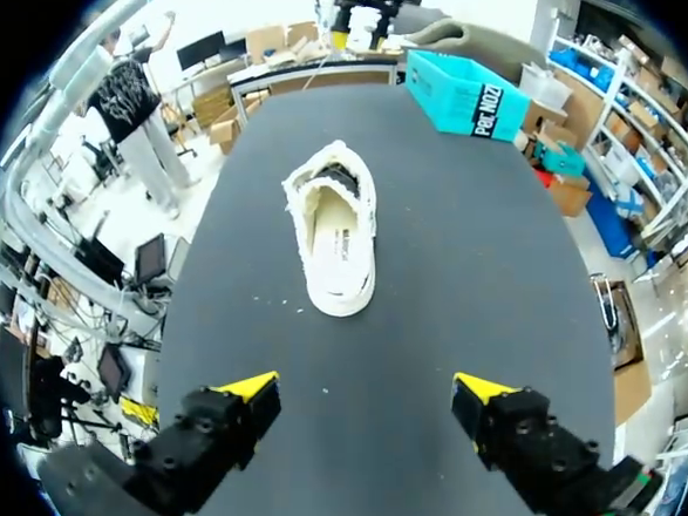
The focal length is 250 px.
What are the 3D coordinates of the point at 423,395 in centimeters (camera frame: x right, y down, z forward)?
(8.3, 14.4, 21.9)

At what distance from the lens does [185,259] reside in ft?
1.13

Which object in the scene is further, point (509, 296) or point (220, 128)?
point (220, 128)

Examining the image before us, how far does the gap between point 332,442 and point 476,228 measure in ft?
1.13

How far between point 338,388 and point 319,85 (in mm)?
1561

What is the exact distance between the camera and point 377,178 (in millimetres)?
398

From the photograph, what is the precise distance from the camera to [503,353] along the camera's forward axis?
23.1cm

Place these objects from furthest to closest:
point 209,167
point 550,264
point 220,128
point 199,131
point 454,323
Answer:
point 199,131 > point 209,167 > point 220,128 > point 550,264 > point 454,323

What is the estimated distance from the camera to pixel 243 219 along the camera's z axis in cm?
37.4

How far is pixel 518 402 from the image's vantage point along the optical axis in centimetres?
5.2

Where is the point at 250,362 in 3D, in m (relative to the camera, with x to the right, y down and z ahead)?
(-0.112, 0.119, 0.253)

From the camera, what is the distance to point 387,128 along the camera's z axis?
495 millimetres

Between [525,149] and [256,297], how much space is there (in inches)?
79.42

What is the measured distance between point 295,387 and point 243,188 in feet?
1.16

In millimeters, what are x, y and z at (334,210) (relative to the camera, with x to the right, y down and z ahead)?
(-13, -63, 323)

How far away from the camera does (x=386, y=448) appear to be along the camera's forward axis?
193 mm

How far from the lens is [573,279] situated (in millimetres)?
270

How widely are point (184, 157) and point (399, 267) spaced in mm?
2814

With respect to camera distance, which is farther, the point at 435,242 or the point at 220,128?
the point at 220,128

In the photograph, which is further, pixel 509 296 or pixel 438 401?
pixel 509 296

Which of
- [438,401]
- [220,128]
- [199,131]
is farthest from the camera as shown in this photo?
[199,131]

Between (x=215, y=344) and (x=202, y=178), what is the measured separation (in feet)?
6.81

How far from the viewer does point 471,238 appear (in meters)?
0.32
